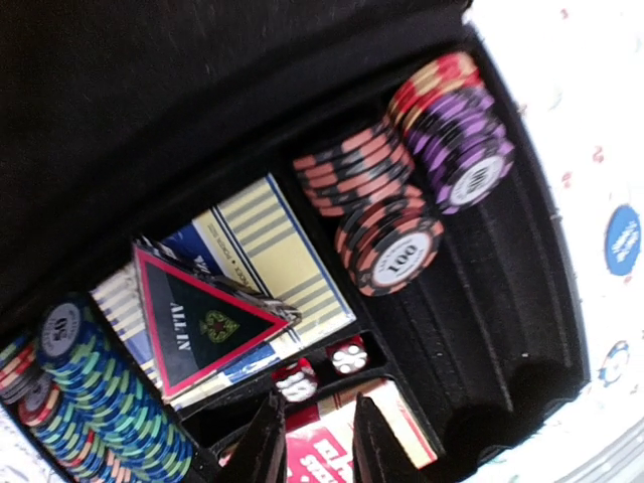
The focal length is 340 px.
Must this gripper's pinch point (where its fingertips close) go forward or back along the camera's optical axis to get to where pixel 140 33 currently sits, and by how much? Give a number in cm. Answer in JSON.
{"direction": "back", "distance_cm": 2.5}

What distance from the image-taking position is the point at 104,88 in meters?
0.08

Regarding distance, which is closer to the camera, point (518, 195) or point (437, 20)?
point (437, 20)

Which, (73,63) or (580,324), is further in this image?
(580,324)

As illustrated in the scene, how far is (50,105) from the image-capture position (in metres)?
0.07

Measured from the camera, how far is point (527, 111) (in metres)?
0.15

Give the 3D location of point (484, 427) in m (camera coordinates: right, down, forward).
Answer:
(0.090, 0.104, 0.153)

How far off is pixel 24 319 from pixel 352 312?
150mm

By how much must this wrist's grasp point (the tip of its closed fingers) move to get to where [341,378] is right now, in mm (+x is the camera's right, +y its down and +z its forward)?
(10, 10, 48)

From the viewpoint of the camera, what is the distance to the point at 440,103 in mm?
108

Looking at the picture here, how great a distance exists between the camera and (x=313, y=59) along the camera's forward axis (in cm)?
10.4

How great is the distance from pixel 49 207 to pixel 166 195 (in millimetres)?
47

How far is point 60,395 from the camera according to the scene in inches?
4.75

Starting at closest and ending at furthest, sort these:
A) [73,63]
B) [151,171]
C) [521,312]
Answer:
1. [73,63]
2. [151,171]
3. [521,312]

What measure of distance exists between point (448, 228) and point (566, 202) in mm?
92

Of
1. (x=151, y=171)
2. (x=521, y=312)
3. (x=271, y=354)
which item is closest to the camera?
(x=151, y=171)

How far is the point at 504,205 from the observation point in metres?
0.14

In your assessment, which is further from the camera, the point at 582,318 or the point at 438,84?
the point at 582,318

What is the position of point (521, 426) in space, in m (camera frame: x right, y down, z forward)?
(0.109, 0.101, 0.143)

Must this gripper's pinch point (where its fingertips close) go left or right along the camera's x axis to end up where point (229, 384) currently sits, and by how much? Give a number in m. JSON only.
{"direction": "left", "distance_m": 0.038}

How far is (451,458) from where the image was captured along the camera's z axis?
0.15 meters

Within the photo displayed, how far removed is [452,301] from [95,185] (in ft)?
0.50

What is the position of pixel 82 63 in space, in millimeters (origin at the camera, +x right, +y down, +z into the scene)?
(-60, -44, 65)

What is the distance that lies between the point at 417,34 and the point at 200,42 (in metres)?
0.08

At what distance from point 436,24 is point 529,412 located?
193 millimetres

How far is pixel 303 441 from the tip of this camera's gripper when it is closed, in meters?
0.06

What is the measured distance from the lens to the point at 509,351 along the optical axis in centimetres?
16.2
